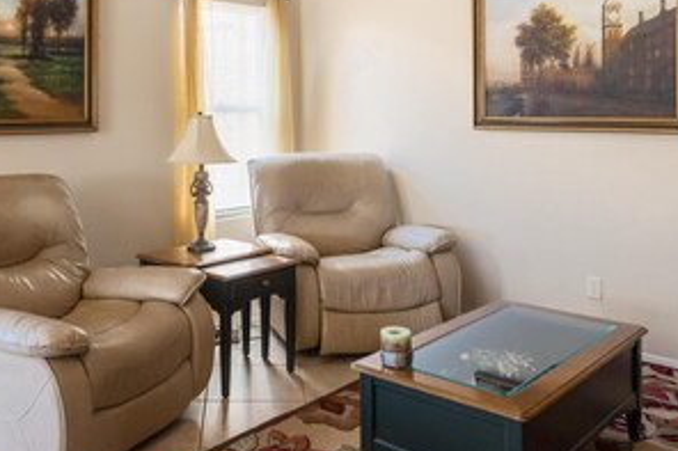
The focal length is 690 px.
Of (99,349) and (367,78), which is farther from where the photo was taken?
(367,78)

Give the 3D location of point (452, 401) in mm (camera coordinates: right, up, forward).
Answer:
(330, -530, 2317)

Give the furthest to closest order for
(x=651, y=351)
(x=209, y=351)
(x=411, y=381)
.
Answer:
(x=651, y=351)
(x=209, y=351)
(x=411, y=381)

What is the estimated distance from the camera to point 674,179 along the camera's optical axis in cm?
385

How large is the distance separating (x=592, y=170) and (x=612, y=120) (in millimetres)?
303

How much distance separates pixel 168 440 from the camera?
114 inches

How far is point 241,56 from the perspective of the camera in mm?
4662

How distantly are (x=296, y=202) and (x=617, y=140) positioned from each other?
1811mm

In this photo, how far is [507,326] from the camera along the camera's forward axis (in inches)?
120

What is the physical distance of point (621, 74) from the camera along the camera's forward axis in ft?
12.8

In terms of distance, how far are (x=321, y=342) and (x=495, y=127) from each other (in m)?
1.70

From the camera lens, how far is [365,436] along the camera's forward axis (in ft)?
8.39

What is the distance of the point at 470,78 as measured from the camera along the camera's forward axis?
14.4 feet

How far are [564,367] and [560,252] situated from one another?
1.77 metres

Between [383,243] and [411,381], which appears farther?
[383,243]

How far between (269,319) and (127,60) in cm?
172

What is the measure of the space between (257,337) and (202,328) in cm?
128

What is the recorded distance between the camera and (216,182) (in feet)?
15.1

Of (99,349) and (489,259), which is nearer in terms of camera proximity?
(99,349)

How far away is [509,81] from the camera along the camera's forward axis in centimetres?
426

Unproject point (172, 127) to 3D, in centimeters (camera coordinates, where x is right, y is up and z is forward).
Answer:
(-105, 62, 417)

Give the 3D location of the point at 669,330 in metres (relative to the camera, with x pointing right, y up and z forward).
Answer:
(1.68, -0.51, 4.02)

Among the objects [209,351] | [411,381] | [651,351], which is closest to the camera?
[411,381]
